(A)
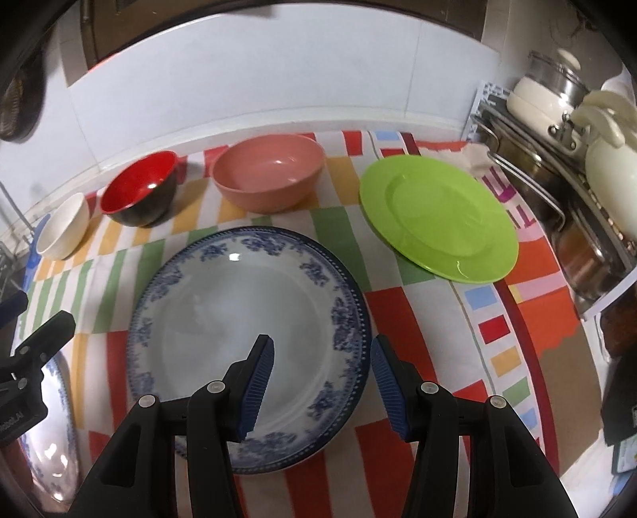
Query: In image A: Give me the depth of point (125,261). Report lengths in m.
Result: About 0.230 meters.
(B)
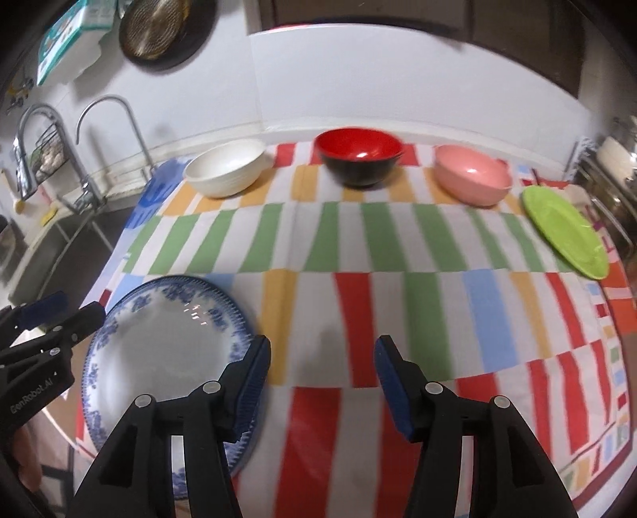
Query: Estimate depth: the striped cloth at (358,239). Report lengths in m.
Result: About 0.263 meters.
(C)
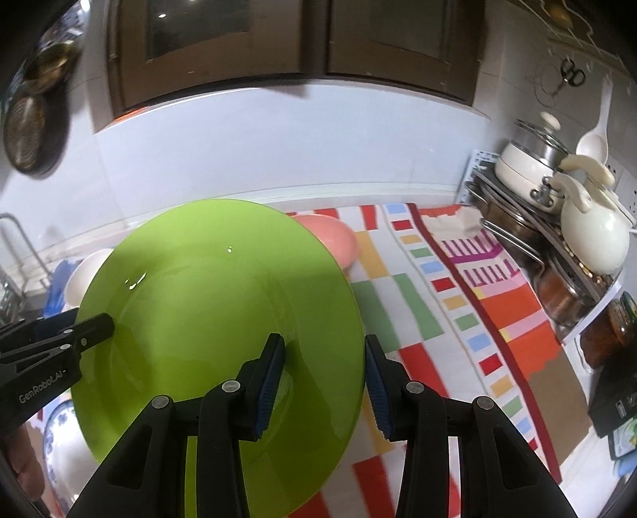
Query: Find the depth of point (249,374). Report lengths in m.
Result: About 0.083 meters.
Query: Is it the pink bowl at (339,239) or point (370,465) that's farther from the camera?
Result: The pink bowl at (339,239).
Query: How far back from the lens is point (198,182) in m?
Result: About 0.361 meters.
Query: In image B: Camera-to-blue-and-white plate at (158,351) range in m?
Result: About 0.187 meters.
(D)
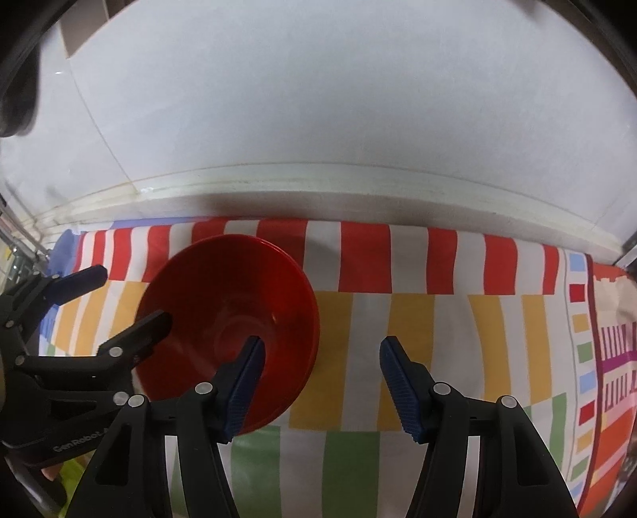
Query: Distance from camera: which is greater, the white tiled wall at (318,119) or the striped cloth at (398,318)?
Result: The striped cloth.
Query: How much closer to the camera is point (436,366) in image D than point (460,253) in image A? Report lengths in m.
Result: 0.080 meters.
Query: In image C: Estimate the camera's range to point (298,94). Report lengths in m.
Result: About 0.295 meters.
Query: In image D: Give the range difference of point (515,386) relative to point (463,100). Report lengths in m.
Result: About 0.031 meters.
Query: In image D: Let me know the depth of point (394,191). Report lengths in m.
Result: About 0.190 meters.
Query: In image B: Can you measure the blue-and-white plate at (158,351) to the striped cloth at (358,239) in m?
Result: About 0.236 meters.
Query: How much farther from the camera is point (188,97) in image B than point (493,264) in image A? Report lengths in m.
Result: 0.113 meters.
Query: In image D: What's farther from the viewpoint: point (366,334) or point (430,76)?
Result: Point (366,334).
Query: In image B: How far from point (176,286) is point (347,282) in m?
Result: About 0.173 meters.
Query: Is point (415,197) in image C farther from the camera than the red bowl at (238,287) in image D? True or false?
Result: True.
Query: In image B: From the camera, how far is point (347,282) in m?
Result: About 0.229 meters.
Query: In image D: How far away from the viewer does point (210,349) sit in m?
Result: About 0.162 meters.
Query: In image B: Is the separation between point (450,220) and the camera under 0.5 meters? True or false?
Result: True.
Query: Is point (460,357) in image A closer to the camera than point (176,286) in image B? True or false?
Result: True.
